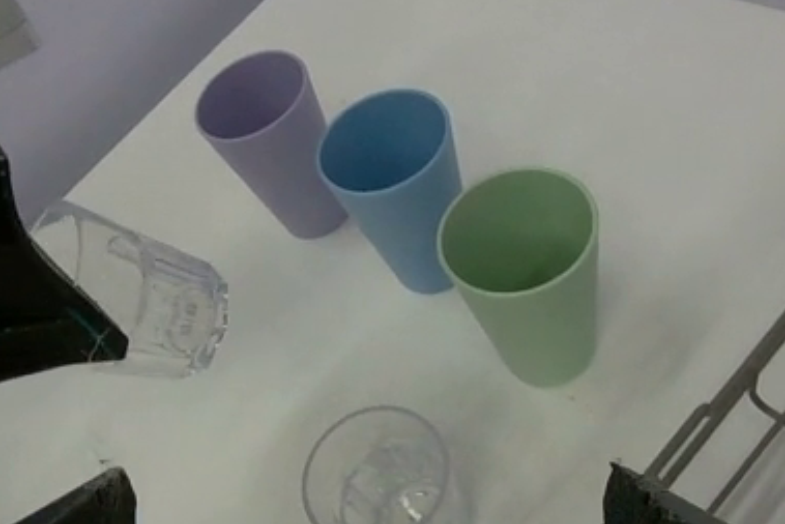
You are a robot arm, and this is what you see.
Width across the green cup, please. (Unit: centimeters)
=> 8.0cm
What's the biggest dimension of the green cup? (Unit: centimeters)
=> 12.8cm
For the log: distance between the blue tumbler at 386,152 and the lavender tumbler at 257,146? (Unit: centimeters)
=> 8.7cm
